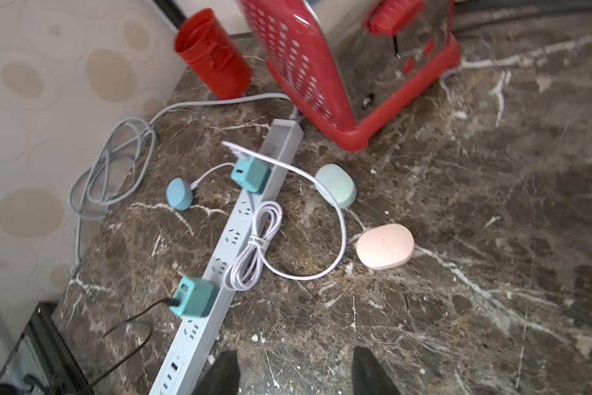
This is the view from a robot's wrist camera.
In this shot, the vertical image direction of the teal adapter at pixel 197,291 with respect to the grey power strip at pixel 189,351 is up.
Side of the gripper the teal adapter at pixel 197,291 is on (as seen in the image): left
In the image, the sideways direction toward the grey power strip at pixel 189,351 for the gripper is left.
